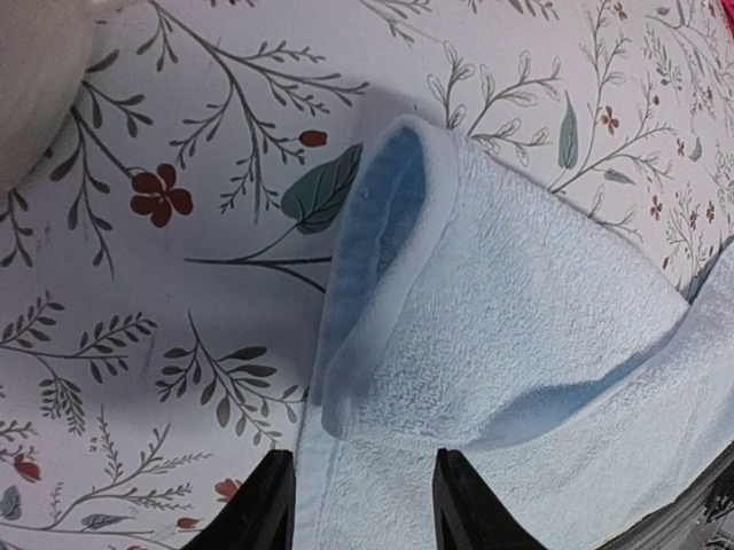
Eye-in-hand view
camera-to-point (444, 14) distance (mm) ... 122
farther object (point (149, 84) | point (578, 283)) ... point (578, 283)
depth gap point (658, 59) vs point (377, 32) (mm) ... 52
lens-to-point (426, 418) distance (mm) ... 127
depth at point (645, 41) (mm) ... 162
